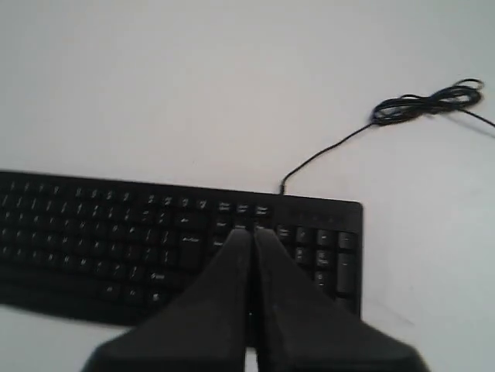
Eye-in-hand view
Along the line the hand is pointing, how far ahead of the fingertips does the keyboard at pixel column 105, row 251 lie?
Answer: 23.6 centimetres.
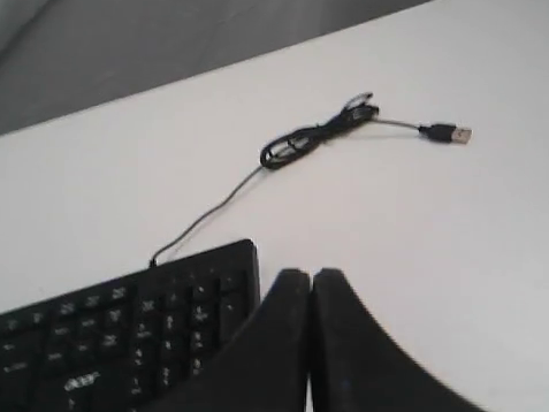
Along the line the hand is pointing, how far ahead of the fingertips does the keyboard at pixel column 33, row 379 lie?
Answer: 19.4 centimetres.
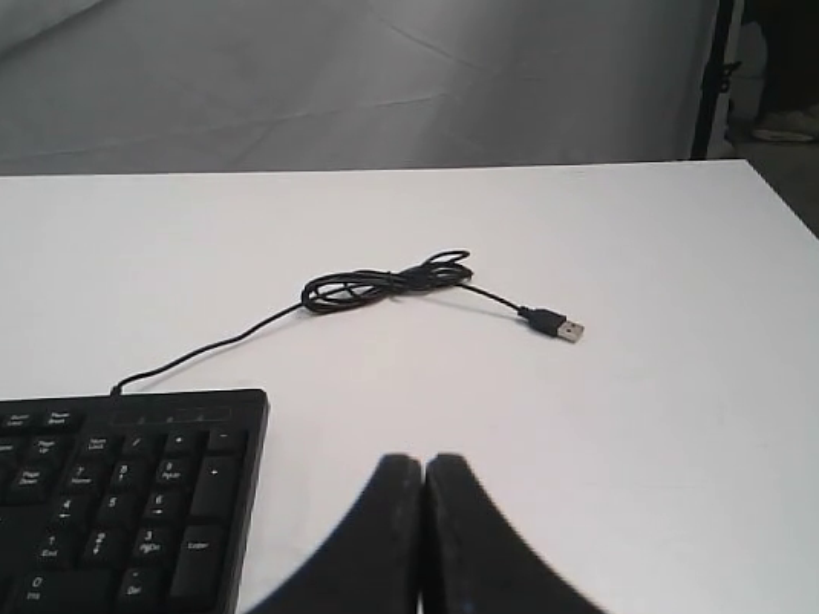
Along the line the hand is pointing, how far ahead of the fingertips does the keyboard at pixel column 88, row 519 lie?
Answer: 16.9 centimetres.
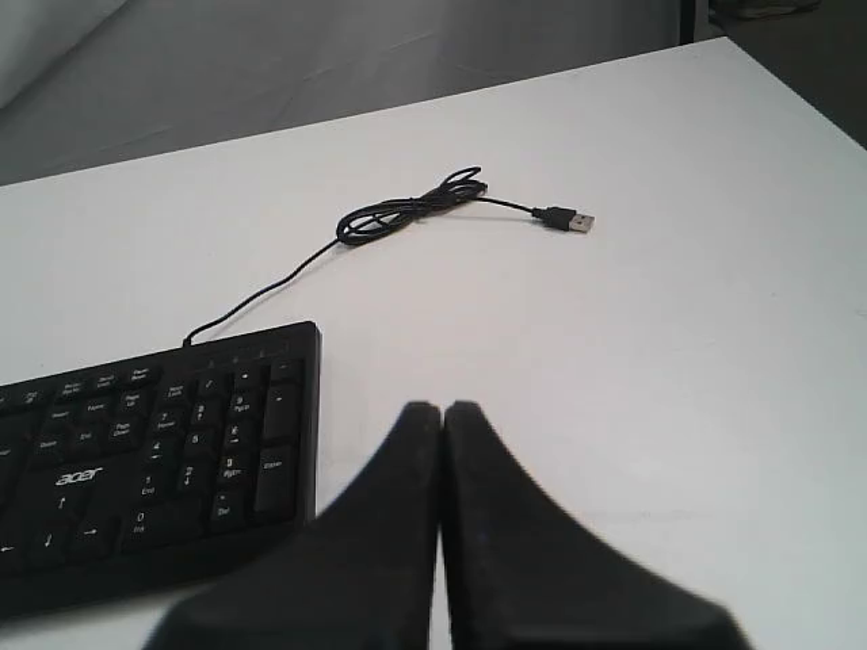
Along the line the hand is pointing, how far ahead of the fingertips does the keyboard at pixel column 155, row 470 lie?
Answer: 16.6 centimetres.
